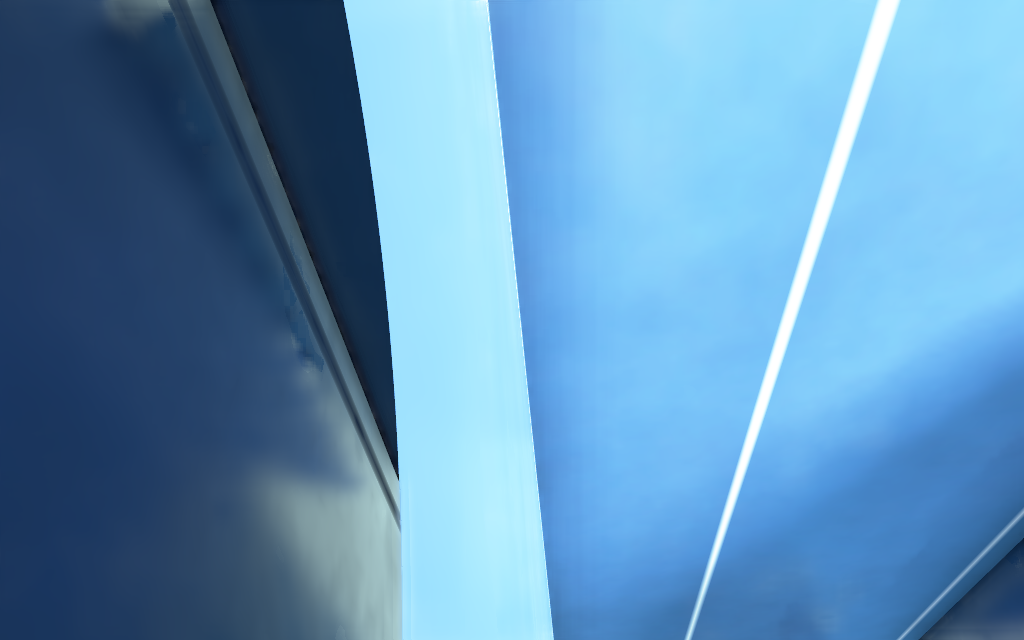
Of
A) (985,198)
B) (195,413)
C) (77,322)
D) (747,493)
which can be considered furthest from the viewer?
(747,493)

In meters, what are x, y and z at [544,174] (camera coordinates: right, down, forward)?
(0.012, -0.052, 0.236)

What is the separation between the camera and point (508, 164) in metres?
0.232

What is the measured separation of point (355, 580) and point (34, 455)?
0.194 metres

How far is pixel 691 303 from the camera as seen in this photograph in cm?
28.6

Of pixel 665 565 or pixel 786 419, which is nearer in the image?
pixel 786 419

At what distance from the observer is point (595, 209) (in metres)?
0.248

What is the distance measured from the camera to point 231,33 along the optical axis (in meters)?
0.196

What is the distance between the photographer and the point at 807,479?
1.305 ft

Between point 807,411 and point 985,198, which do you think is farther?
point 807,411

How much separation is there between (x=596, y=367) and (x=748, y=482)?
15.2 cm

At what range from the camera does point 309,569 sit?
23.0 cm

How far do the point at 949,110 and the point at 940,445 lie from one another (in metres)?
0.230

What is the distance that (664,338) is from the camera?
0.301m

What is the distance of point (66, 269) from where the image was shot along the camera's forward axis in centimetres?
12.1

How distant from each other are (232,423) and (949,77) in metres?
0.248

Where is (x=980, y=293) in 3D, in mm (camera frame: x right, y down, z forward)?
(205, -12, 289)

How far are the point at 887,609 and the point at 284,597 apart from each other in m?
0.548

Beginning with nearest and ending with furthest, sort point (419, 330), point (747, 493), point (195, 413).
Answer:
point (419, 330), point (195, 413), point (747, 493)

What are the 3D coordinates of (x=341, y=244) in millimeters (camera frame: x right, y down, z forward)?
(-66, -29, 255)

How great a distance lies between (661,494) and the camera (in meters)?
0.403

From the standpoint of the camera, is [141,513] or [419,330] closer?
[419,330]

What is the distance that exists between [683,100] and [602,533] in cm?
30.6
